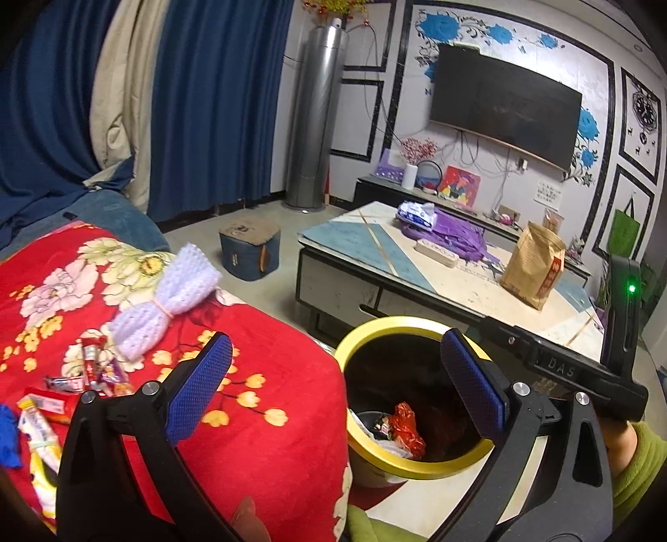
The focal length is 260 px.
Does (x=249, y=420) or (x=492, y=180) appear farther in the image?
(x=492, y=180)

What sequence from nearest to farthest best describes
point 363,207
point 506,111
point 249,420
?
point 249,420 < point 363,207 < point 506,111

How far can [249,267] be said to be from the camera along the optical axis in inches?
49.23

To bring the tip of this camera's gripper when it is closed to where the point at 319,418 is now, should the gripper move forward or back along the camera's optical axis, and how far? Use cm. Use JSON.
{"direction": "forward", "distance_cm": 5.9}

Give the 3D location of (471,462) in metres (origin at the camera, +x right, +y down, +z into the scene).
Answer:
(0.157, 0.223, 0.194)

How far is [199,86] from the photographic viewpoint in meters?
1.254

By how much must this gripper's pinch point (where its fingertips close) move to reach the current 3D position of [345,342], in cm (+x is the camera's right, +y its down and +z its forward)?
(1.8, 7.3, 22.1)

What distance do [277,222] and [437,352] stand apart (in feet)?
5.932

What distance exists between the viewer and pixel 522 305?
25.83 inches

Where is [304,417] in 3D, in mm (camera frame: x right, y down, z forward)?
(-23, 125, 184)

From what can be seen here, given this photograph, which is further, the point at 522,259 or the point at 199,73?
the point at 199,73

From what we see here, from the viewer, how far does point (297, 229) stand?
1.961 meters

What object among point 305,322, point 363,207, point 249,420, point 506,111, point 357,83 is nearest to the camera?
point 249,420

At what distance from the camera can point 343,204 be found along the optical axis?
251.8cm

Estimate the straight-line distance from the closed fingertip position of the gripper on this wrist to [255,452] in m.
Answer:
0.117

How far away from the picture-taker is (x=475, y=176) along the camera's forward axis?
5.663 feet

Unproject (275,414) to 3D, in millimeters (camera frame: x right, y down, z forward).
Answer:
(-46, 119, 177)

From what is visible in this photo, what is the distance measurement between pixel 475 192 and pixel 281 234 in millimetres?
1554

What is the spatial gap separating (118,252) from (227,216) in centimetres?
180.3

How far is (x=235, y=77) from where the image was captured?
1428 millimetres

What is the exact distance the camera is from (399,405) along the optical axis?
455 mm

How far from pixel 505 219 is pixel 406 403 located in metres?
1.747

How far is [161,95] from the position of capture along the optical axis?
1.082 metres

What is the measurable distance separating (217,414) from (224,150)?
1.965m

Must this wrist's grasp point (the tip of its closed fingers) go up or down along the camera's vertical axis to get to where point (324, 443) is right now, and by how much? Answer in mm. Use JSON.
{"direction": "down", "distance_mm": 112}

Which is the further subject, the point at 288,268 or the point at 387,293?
the point at 288,268

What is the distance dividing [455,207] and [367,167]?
95.0 centimetres
